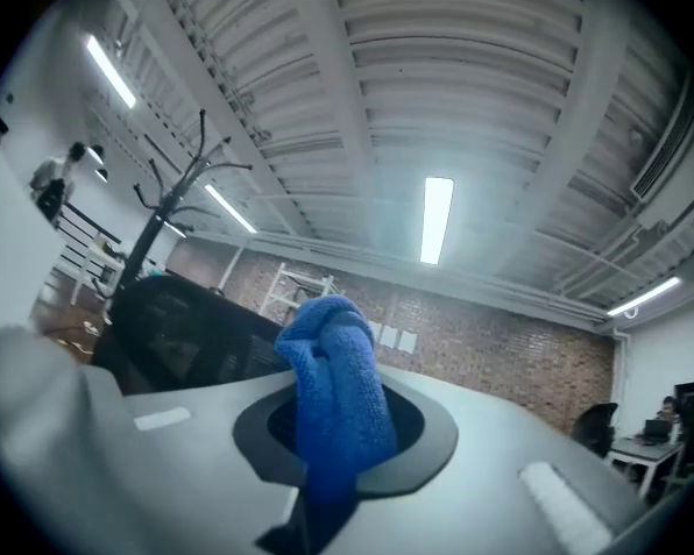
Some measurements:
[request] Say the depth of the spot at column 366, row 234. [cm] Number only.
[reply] 283.0
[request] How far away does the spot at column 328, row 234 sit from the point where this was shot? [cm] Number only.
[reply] 331.4
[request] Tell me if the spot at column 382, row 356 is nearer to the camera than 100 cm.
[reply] Nope.
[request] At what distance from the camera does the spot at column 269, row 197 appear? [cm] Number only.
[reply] 232.1
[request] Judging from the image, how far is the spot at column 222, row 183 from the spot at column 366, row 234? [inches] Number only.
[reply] 117.8
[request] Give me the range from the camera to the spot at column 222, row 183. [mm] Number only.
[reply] 2799
